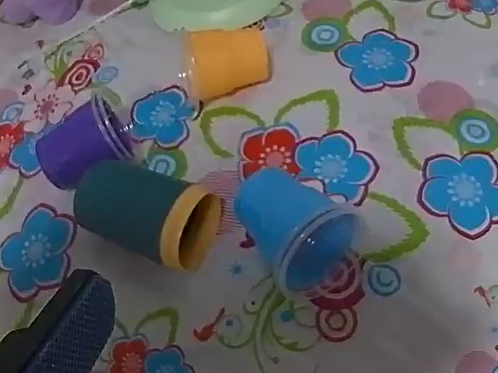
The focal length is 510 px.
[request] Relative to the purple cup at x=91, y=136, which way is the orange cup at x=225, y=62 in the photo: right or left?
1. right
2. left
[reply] 1.
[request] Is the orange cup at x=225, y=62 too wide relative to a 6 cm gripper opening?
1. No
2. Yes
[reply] 2.
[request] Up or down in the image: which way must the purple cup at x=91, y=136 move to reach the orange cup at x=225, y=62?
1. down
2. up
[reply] 2.
